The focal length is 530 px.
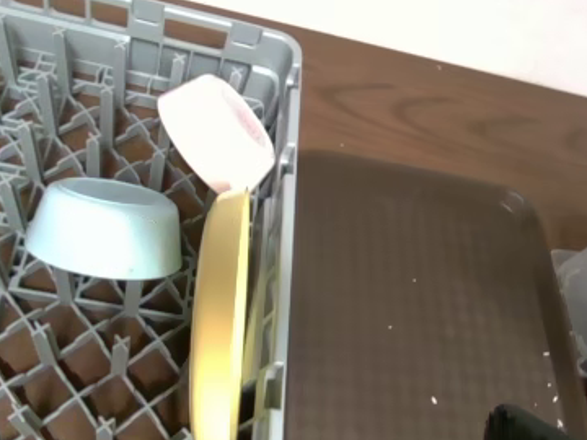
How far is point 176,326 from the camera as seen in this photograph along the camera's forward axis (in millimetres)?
429

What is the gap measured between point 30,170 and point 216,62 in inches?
8.39

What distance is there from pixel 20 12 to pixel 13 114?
0.328 ft

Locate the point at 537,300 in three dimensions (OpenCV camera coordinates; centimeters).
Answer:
(25.0, 8.5, 57.5)

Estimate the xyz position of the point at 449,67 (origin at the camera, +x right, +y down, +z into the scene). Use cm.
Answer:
(19.8, -19.6, 72.0)

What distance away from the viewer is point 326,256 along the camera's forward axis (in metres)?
0.523

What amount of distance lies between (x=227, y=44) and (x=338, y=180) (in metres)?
0.177

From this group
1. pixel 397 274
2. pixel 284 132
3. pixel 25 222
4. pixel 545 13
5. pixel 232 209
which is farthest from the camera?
pixel 545 13

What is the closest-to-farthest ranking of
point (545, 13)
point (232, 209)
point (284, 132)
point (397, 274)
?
point (232, 209) → point (284, 132) → point (397, 274) → point (545, 13)

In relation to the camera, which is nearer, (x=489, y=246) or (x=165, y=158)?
(x=165, y=158)

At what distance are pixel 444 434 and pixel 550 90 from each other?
50.5cm

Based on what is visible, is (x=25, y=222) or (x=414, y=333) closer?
(x=25, y=222)

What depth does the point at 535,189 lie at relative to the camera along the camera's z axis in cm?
65.8

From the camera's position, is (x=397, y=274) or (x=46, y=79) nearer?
(x=46, y=79)

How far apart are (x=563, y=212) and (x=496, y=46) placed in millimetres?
223

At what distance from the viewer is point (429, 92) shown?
0.688 metres

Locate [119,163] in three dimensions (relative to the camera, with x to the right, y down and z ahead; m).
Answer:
(-0.166, -0.054, 0.492)

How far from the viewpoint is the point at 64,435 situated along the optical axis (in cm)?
37.5

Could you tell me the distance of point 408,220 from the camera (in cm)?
57.5

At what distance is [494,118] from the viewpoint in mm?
698

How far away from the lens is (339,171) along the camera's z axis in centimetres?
57.4

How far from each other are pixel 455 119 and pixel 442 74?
0.073 metres

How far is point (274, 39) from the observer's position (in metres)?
0.512
